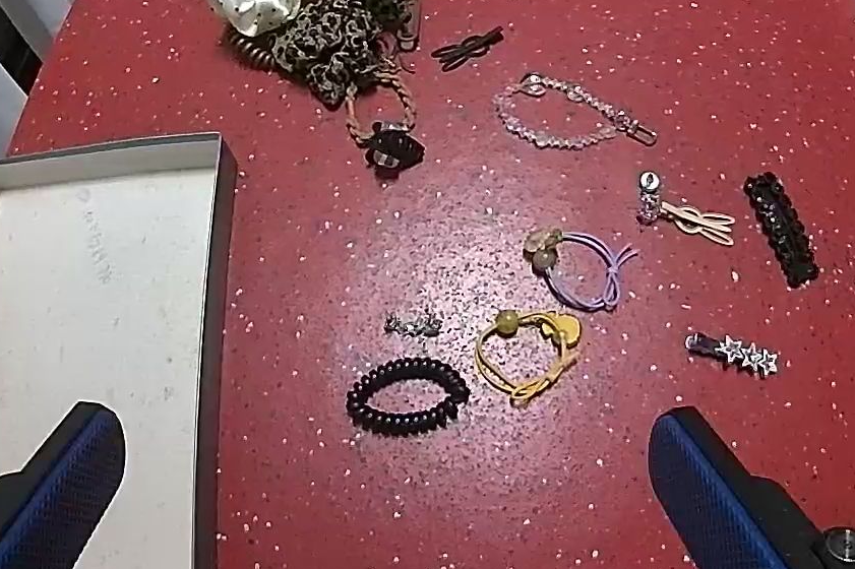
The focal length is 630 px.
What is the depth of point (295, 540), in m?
0.304
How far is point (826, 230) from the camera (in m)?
0.348
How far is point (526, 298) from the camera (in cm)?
35.3
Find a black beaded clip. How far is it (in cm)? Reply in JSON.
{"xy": [402, 370], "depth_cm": 33.7}
